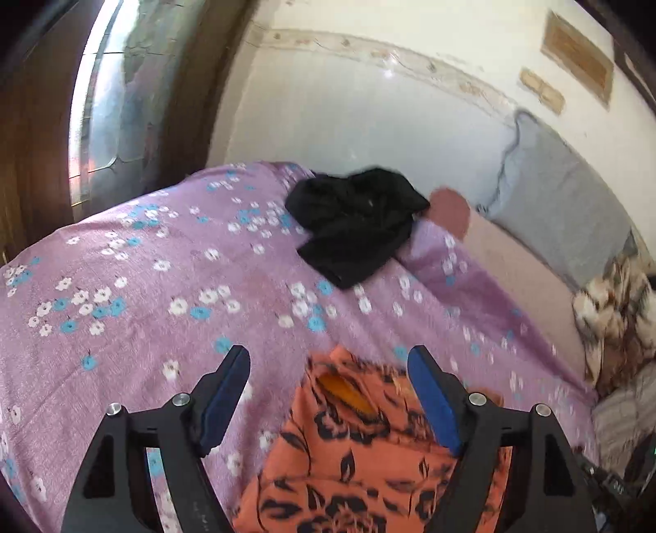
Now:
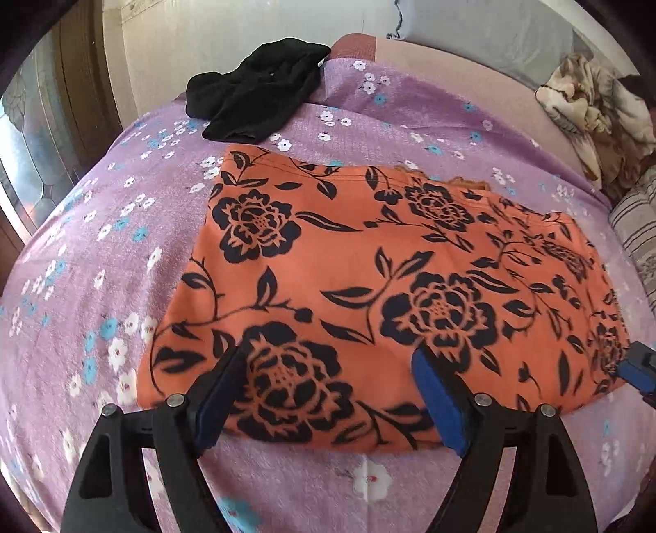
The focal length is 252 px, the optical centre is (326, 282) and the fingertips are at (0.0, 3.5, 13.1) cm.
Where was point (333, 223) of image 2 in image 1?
[396, 431]
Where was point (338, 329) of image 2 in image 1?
[392, 505]
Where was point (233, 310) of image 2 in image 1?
[324, 478]
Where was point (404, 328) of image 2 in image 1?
[427, 509]
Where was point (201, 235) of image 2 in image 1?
[299, 401]
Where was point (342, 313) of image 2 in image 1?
[395, 495]
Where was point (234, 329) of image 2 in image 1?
[325, 492]
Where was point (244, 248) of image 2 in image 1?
[335, 431]
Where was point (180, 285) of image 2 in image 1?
[280, 441]
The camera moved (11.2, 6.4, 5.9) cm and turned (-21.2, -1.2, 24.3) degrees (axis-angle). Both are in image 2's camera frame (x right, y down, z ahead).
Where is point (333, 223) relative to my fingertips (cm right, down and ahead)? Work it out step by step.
Match in image 1: (396, 431)
Lens distortion: too large to triangulate
Depth by eye ~ 18.6 cm
Right of the camera = (x - centre x) * depth / focal length = (333 - 326) * 18.6 / 252 = 0.5 cm
Down from the camera = (y - centre y) * depth / focal length = (223 - 282) * 18.6 / 252 = -4.4 cm
Offset = (right, down, depth) - fingertips = (0.5, -4.4, 18.6) - (0.0, 3.5, 13.1) = (0.5, -7.9, 5.5) cm
Would the fingertips close on that exact spot? no
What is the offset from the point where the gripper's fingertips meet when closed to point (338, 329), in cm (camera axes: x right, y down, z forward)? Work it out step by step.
Match in image 1: (392, 505)
Lens distortion: too large to triangulate
Depth by eye ~ 13.8 cm
Right of the camera = (x - centre x) * depth / focal length = (338 - 326) * 13.8 / 252 = 0.7 cm
Down from the camera = (y - centre y) * depth / focal length = (329 - 282) * 13.8 / 252 = 2.6 cm
Offset = (right, down, depth) - fingertips = (0.7, 2.6, 13.8) - (0.0, 3.5, 13.1) = (0.7, -0.9, 0.7) cm
Would the fingertips close on that exact spot? maybe
